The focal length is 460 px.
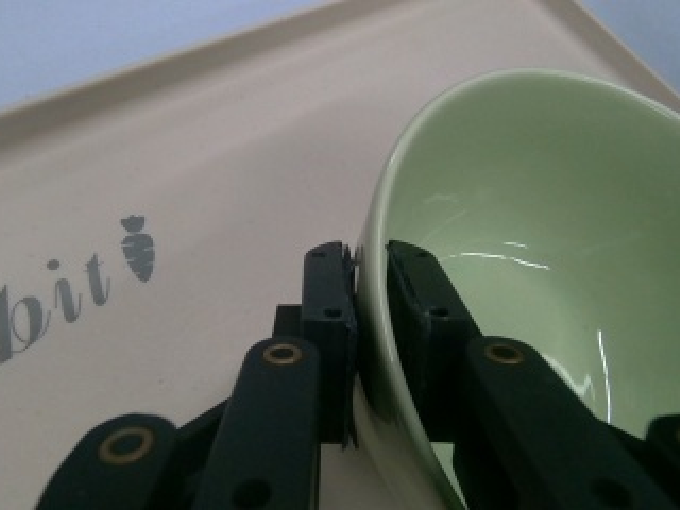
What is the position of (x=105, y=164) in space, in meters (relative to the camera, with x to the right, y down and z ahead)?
(-0.069, -0.027, 0.132)

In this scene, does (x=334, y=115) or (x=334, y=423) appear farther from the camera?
(x=334, y=115)

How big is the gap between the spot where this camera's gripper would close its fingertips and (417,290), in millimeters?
35

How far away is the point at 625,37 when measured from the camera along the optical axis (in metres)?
0.273

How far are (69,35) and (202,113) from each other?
53mm

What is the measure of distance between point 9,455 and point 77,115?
0.091 m

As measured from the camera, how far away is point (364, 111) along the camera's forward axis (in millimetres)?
177

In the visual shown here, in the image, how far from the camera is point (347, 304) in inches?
3.11

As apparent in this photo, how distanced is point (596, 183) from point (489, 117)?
0.143ft

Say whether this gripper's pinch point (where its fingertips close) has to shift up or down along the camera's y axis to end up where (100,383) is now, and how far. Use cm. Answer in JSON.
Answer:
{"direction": "down", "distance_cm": 2.4}

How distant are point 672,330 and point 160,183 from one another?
0.478ft

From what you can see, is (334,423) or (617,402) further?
(617,402)

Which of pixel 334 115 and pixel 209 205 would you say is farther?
pixel 334 115

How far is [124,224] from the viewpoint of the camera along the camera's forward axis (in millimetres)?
127

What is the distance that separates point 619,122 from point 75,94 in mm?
140

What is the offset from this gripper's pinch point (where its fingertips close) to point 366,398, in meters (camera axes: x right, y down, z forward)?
(0.000, 0.017, -0.033)

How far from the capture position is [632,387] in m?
0.128

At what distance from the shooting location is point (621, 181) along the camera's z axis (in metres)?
0.118

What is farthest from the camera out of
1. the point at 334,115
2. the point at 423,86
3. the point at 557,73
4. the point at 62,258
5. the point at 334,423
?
the point at 423,86

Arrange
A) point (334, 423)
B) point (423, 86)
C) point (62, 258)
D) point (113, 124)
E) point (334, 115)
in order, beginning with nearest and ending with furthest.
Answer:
point (334, 423), point (62, 258), point (113, 124), point (334, 115), point (423, 86)

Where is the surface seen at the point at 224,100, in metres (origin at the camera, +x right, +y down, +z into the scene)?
(-0.040, -0.053, 0.156)

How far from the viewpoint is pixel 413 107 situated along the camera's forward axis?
0.614 ft

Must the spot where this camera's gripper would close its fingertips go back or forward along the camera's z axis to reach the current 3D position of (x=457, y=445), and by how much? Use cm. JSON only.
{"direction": "back", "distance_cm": 4.1}

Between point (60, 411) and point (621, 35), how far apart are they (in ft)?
1.070

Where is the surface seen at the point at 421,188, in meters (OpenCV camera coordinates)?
(0.019, -0.016, 0.110)

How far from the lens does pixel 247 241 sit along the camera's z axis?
0.137m

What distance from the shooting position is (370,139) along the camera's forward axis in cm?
17.2
